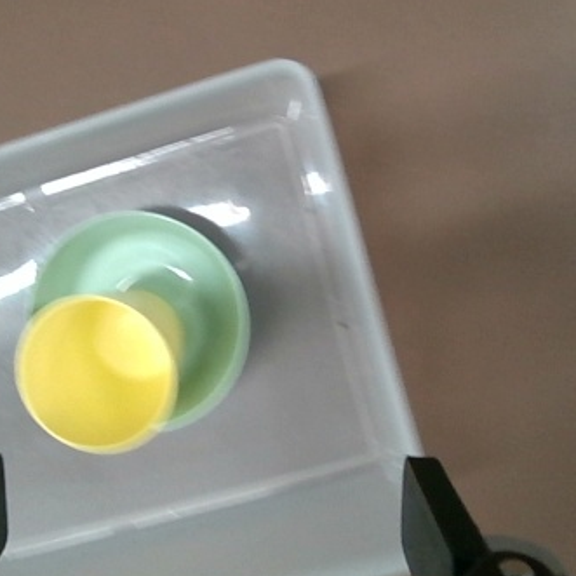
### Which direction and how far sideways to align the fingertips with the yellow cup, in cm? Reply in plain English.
Lining my fingers up with the yellow cup takes a sideways move of 7.6 centimeters left.

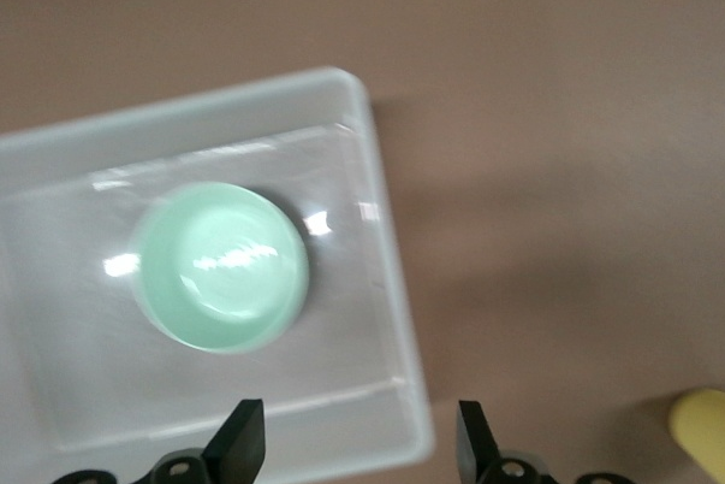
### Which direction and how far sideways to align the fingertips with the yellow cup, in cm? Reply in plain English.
Lining my fingers up with the yellow cup takes a sideways move of 25.1 centimeters right.

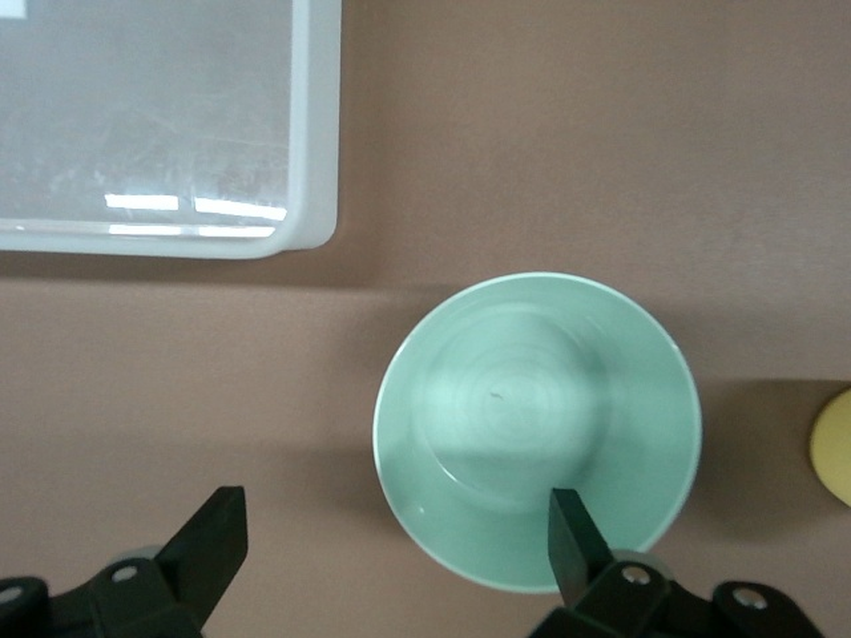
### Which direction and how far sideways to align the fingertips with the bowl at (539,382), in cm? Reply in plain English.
Lining my fingers up with the bowl takes a sideways move of 5.9 centimeters right.

